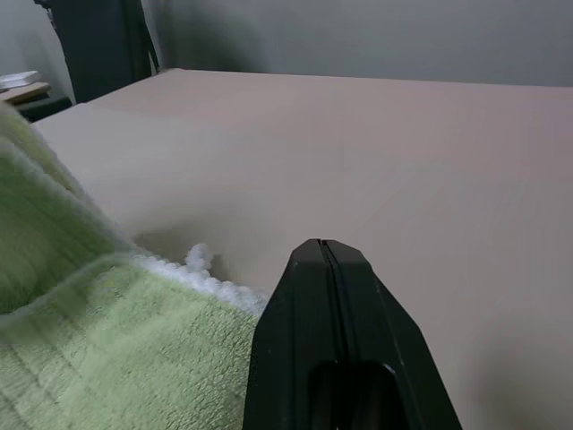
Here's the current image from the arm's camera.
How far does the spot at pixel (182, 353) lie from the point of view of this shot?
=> ~109 mm
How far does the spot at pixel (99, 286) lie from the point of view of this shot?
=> ~152 mm
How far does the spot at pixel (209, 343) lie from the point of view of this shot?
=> ~110 mm
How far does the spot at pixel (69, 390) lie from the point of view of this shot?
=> ~113 mm
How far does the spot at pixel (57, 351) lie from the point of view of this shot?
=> ~127 mm
